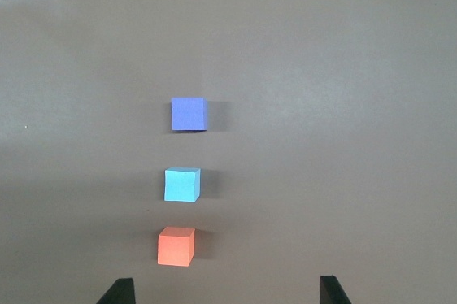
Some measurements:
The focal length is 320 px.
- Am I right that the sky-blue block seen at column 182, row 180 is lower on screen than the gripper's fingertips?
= no
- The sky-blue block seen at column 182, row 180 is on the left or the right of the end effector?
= left
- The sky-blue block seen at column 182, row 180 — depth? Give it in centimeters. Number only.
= 59.6
